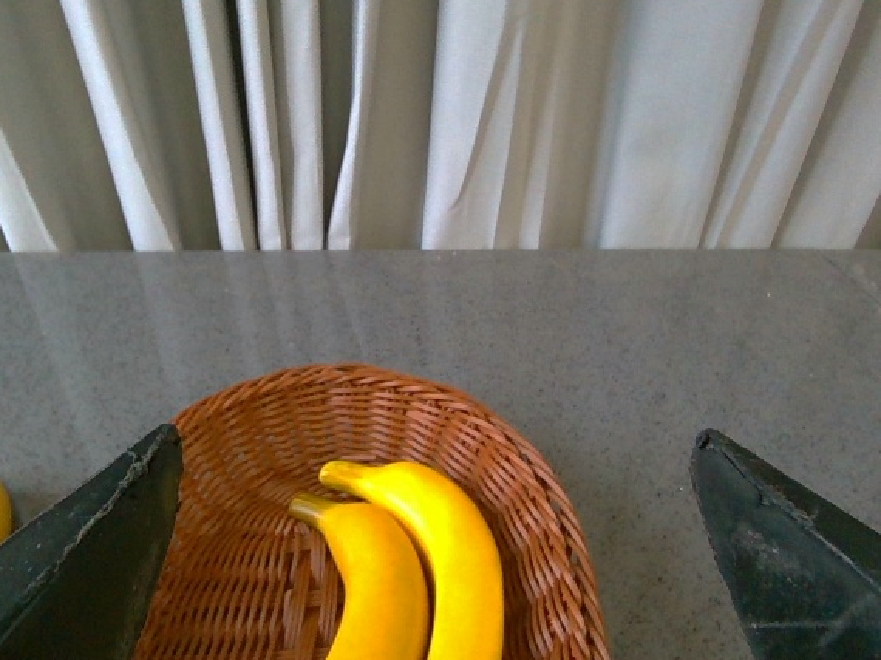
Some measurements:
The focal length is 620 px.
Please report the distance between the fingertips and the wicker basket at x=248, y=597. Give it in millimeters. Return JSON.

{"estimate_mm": 261}

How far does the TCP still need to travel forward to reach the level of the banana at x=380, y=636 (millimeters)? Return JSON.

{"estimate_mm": 74}

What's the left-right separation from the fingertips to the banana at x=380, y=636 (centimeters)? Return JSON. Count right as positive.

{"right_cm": -1.1}

